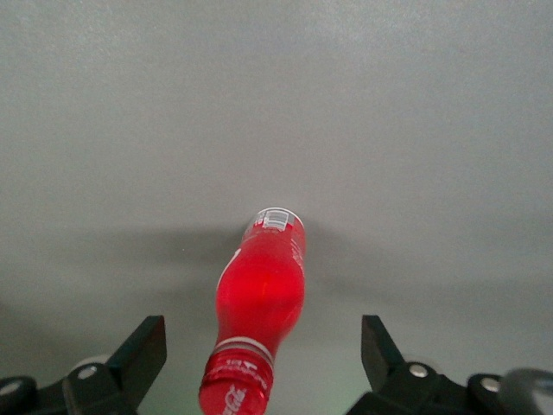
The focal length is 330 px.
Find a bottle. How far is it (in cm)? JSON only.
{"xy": [262, 285], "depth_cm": 14.7}
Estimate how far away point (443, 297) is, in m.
0.306
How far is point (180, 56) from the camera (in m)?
0.260
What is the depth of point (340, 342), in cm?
32.3
